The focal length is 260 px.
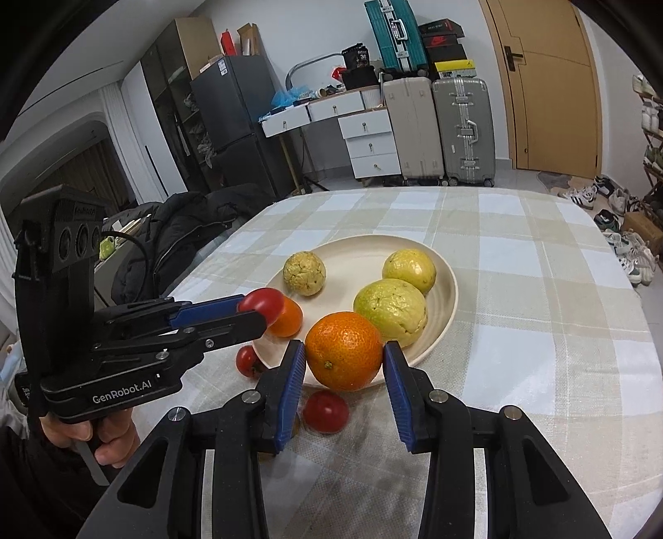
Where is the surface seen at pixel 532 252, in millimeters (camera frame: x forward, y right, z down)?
(241, 226, -41)

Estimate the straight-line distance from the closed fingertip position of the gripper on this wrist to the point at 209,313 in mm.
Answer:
101

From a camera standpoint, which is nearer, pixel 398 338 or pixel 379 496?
pixel 379 496

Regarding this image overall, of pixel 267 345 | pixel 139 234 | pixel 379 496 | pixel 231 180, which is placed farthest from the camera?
pixel 231 180

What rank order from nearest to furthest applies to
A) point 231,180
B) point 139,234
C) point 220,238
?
point 139,234 → point 220,238 → point 231,180

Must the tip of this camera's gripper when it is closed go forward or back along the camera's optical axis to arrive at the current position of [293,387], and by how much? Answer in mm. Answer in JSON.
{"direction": "back", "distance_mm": 37}

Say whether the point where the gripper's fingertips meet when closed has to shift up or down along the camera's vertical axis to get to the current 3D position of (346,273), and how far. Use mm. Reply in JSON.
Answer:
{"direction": "up", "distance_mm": 52}

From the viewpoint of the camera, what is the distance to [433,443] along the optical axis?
0.063m

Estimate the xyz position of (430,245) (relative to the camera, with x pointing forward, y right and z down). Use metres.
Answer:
(0.301, 0.108, -0.051)

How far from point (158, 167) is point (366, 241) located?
3529mm

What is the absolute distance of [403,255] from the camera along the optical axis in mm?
212

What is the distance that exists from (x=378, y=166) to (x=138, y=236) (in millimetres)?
1574

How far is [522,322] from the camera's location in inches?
7.11

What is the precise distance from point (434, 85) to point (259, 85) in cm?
154.2

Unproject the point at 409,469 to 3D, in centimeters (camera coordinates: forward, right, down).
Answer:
(12.6, 4.1, 11.5)

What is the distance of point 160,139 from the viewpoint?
2102 millimetres

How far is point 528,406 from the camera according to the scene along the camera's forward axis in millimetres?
128

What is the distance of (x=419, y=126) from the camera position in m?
1.347

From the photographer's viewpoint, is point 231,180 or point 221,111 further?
point 231,180

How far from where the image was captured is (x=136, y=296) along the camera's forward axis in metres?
0.577

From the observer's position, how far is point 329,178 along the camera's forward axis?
7.746 feet

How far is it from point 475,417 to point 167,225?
2.948 feet

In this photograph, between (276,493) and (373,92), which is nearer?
(276,493)

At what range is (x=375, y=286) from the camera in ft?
0.609

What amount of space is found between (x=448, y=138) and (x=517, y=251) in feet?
4.804

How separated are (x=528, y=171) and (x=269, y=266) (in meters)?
2.250

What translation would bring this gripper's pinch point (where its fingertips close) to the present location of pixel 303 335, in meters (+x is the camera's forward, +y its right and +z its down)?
(0.107, -0.039, 0.010)
